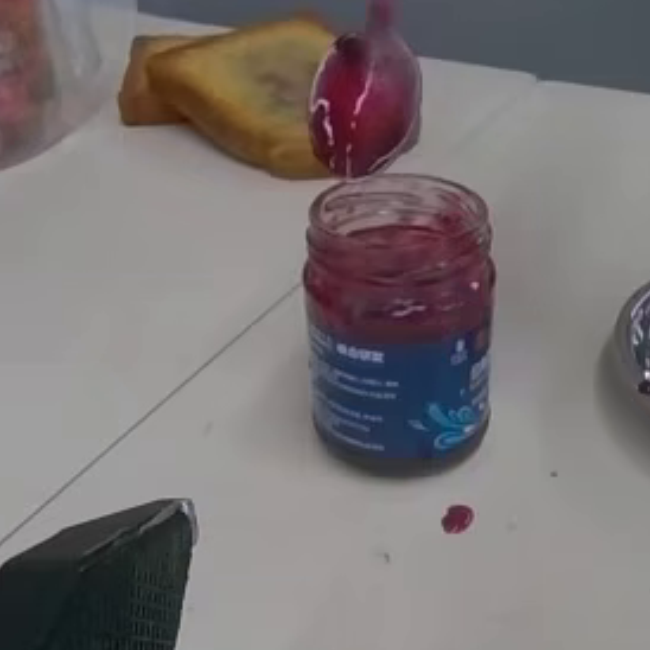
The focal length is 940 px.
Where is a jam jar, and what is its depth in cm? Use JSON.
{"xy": [397, 271], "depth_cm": 25.9}
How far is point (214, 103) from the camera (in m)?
0.51
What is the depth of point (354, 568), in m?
0.27
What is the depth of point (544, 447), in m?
0.31
